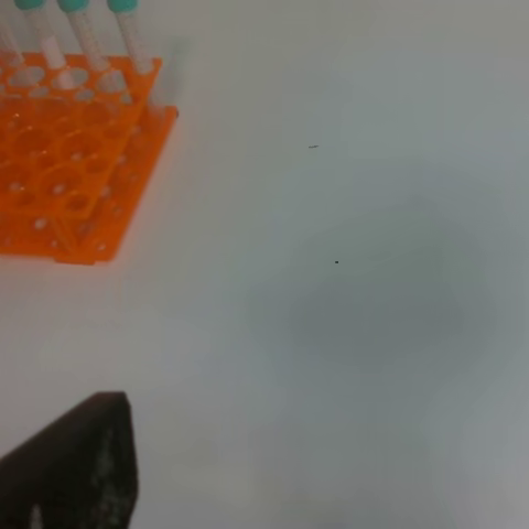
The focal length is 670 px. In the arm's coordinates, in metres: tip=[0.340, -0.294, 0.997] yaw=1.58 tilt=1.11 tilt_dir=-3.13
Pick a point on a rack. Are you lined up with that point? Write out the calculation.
Rack: at (66, 143)
Going straight down, the gripper lands: below the picture
Offset right in the picture: about -0.182 m
Offset up in the picture: about 0.301 m
Picture right, in the arm's axes = (cos(yaw), sin(yaw)) = (cos(1.58), sin(1.58)) = (-0.009, 1.000)
Picture up, in the arm's axes = (-sin(yaw), cos(yaw)) = (-1.000, -0.009)
Move = offset right * picture right + offset up * picture up = -0.182 * (-0.009, 1.000) + 0.301 * (-1.000, -0.009) = (-0.299, -0.185) m
Target = tip + move = (0.340, -0.294) + (-0.299, -0.185) = (0.041, -0.479) m
Distance to move = sqrt((-0.299)^2 + (-0.185)^2) = 0.352 m
Lined up (within 0.02 m)? 0.352 >= 0.02, so no
